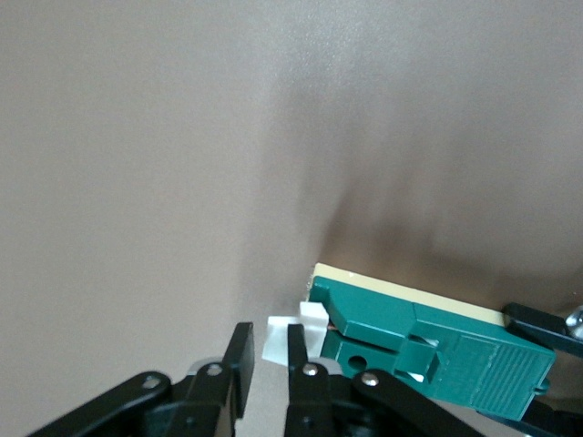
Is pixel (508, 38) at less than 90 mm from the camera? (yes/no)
No.
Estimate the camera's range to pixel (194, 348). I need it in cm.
Pixel (194, 348) sits about 23.0 cm away.
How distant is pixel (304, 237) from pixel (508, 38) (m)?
approx 0.131 m
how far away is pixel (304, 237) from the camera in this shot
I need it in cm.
Pixel (304, 237) sits about 19.4 cm away.
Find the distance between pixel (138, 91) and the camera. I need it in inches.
It's 7.4 in away.
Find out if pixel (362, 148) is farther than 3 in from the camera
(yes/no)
Yes.
